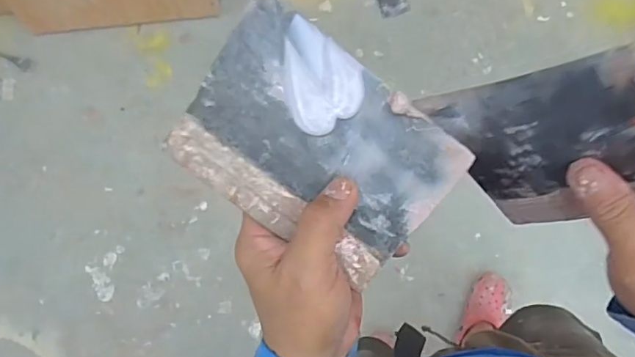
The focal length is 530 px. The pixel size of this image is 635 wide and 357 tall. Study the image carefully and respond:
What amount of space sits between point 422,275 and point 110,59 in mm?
973

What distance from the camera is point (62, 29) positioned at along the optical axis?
1439mm

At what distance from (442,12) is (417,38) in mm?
94

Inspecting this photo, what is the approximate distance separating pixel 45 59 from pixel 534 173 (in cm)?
148.7

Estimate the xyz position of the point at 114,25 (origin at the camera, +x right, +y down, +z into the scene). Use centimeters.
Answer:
(-51.0, -38.3, 143.3)

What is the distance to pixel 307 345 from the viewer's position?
10.44 inches

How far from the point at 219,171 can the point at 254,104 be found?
0.040 metres

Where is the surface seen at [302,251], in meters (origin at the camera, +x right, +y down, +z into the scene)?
(-0.007, 0.037, 0.260)

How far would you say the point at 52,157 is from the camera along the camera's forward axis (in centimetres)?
143.0

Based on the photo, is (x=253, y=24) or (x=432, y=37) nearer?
(x=253, y=24)

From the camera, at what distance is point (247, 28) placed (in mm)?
285

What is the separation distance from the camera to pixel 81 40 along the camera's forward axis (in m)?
1.451

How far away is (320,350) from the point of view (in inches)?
10.56

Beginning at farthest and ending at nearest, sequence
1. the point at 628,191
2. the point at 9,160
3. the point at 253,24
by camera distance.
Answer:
the point at 9,160
the point at 253,24
the point at 628,191

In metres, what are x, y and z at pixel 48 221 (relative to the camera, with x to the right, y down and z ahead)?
(-0.676, 0.116, 1.384)

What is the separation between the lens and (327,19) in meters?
1.458

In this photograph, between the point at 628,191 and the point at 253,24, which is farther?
the point at 253,24

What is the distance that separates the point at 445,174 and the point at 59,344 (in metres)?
1.318

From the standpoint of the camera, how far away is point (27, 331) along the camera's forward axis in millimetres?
1320

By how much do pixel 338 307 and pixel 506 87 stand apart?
13.4 centimetres

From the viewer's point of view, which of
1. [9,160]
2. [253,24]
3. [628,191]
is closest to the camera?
[628,191]

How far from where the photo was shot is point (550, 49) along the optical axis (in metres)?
1.377

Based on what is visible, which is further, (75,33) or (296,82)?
(75,33)
